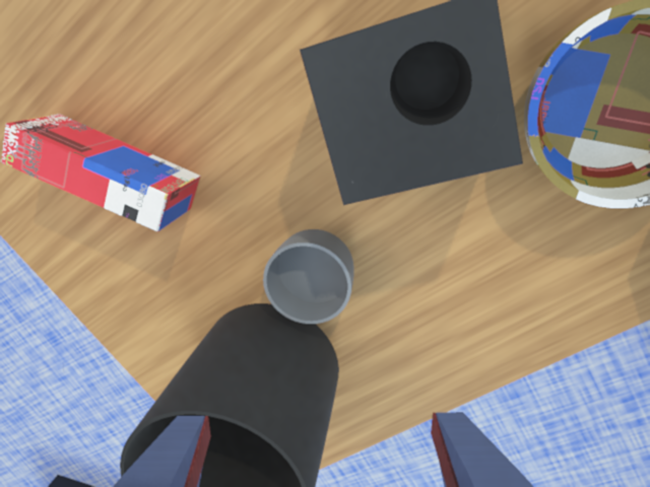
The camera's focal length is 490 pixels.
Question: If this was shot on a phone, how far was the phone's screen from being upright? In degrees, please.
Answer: 67 deg.

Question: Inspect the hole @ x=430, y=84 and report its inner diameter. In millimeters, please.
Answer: 27 millimeters.

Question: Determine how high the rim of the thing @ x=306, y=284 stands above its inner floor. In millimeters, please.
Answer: 18 millimeters.

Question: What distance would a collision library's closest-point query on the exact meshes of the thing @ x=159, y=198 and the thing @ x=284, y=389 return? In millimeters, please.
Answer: 62 millimeters.

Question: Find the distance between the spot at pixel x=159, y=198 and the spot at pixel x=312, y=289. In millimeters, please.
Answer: 92 millimeters.

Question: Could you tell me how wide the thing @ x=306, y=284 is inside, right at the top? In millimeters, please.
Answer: 41 millimeters.

